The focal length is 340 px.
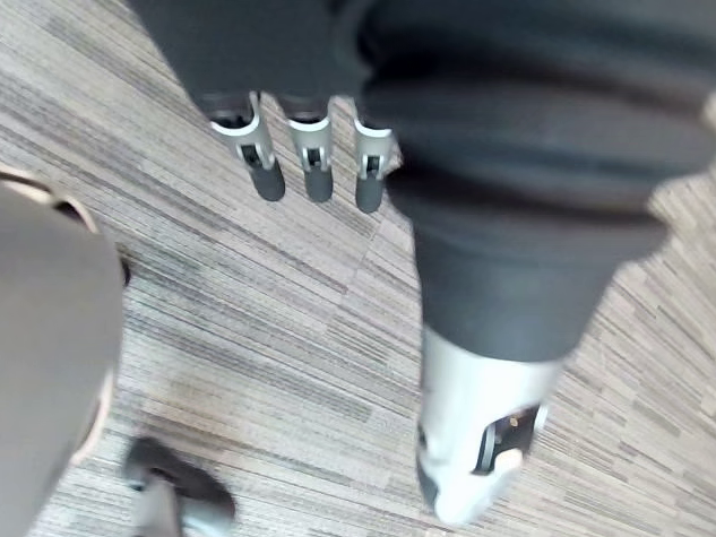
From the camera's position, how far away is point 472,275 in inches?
2.68

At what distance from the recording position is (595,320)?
789mm

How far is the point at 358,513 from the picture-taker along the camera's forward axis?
64.2 centimetres

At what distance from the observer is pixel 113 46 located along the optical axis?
20.00 inches

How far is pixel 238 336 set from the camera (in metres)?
0.568

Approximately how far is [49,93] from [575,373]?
1.094 m

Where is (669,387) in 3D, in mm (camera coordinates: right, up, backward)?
(811, -310, -858)

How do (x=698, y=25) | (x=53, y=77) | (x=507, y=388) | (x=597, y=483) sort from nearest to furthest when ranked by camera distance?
(x=698, y=25) → (x=507, y=388) → (x=53, y=77) → (x=597, y=483)

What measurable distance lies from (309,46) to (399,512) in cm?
80.9

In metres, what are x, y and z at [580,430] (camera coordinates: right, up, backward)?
(0.532, -0.386, -0.790)

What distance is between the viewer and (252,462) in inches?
22.93

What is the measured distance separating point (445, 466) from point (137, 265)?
55.9 cm

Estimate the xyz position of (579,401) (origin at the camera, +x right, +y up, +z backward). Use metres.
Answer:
(0.526, -0.317, -0.788)

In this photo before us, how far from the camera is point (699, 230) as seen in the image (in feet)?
2.844

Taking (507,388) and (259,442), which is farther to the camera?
(259,442)

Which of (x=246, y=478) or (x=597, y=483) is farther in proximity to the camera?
(x=597, y=483)

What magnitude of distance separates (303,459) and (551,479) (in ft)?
1.952

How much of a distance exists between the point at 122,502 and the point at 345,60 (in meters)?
0.717

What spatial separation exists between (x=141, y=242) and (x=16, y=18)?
337mm

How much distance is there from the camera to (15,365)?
12.7 centimetres

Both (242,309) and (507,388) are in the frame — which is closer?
(507,388)

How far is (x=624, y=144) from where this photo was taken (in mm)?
49

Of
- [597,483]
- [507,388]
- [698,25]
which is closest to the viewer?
[698,25]
